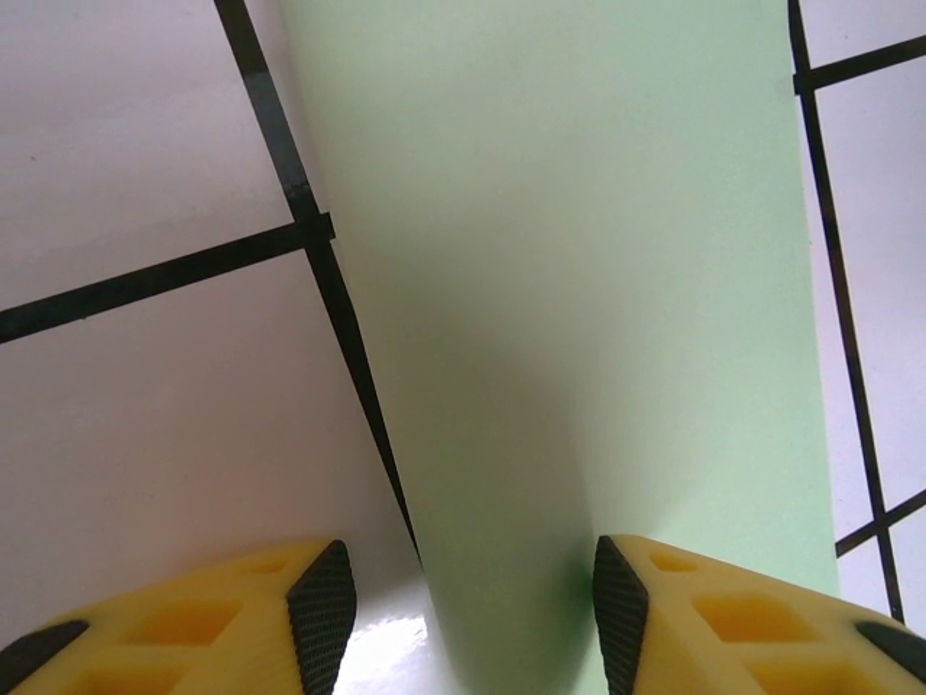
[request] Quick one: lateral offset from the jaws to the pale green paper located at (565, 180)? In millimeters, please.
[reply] 16 mm right
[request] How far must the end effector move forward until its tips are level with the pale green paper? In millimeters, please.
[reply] 32 mm
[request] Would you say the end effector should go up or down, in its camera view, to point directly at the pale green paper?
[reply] up
